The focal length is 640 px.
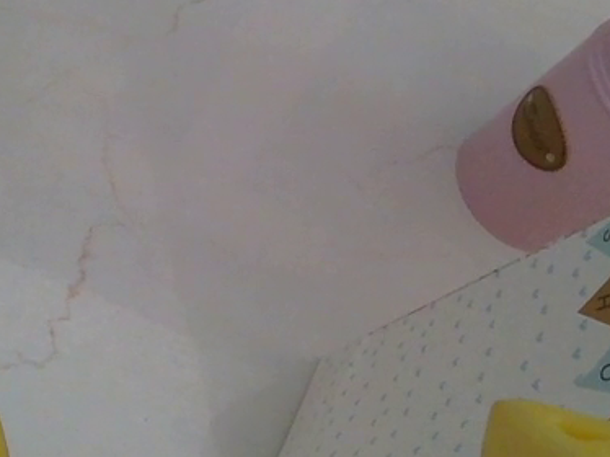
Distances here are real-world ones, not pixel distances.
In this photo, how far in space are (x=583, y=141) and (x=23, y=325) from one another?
1.105ft

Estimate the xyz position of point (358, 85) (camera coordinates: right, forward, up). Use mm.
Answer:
(40, 492, 109)

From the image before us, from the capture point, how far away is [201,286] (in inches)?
15.10

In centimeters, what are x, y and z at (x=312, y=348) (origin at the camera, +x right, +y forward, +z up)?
(0.4, 39.6, -7.2)

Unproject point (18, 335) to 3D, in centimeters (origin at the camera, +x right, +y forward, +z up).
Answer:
(-15.4, 33.4, -5.8)

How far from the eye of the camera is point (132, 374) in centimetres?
34.9

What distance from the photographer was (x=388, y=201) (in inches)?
18.15

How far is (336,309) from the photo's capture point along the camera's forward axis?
413mm

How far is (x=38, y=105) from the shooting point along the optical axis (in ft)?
1.27

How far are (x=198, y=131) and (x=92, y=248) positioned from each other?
11.0 cm

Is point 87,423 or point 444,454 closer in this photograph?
point 444,454

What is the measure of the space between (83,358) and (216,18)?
0.26 meters

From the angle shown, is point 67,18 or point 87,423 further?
point 67,18

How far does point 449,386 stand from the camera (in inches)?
9.55

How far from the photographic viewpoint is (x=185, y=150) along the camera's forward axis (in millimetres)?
415

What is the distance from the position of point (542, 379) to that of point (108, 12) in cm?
36.9

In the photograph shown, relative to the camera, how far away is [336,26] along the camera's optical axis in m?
0.51

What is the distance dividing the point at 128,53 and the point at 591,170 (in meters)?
0.30

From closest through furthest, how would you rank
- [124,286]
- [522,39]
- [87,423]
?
[87,423]
[124,286]
[522,39]

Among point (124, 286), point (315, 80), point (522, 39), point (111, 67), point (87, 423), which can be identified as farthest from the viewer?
point (522, 39)

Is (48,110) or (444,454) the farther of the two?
(48,110)

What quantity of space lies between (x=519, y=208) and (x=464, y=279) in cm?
6.2

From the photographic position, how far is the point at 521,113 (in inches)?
17.07
